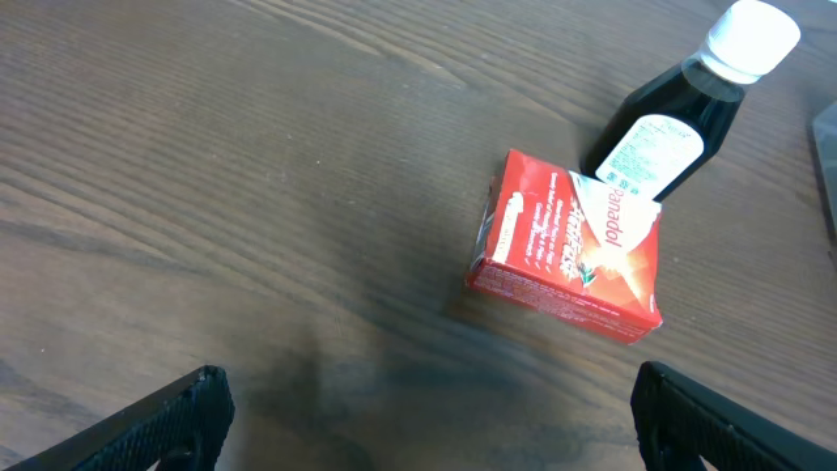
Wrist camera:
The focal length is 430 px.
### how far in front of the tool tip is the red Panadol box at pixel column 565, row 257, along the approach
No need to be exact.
10cm

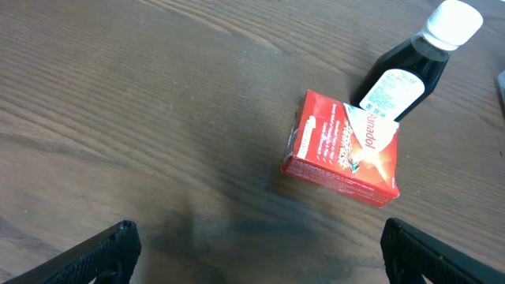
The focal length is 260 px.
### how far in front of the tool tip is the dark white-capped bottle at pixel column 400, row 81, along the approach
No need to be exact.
14cm

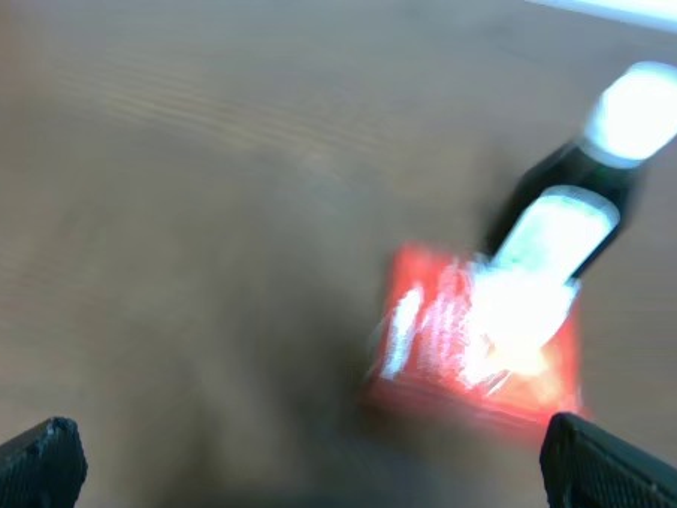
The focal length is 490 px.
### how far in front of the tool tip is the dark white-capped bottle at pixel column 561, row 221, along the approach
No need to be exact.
14cm

